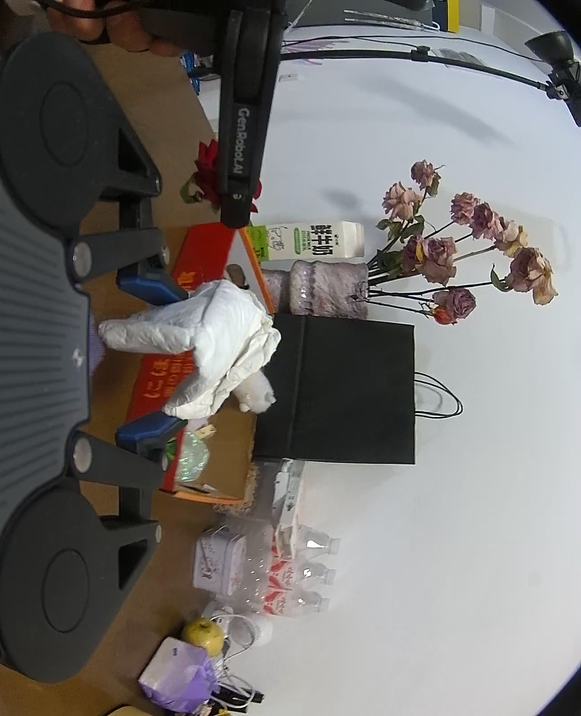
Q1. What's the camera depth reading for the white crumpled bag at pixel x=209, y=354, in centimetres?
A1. about 11.6 centimetres

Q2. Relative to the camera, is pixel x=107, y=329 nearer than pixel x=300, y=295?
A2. yep

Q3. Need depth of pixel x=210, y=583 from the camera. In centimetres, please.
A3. about 44.5 centimetres

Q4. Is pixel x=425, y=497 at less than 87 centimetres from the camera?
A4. yep

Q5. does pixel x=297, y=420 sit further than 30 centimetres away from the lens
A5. yep

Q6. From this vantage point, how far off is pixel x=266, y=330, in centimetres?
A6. about 15.3 centimetres

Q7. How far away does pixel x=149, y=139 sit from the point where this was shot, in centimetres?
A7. about 30.1 centimetres

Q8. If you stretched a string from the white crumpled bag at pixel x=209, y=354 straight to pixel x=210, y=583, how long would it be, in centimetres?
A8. about 49.3 centimetres

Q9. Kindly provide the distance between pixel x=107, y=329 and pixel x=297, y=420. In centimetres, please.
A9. about 43.7 centimetres

